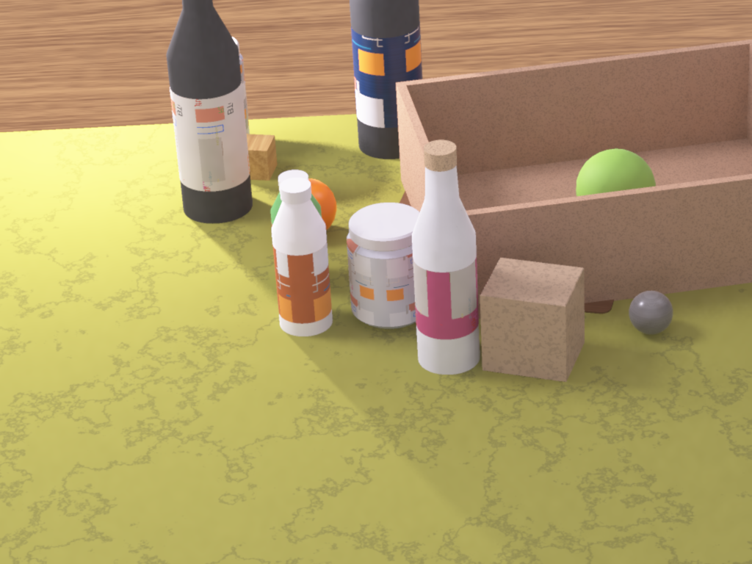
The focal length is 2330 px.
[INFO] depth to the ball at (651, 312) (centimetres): 225
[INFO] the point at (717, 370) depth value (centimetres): 222
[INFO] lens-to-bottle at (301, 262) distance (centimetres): 227
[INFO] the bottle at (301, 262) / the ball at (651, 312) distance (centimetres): 34
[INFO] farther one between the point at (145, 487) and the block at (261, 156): block at (261, 156)
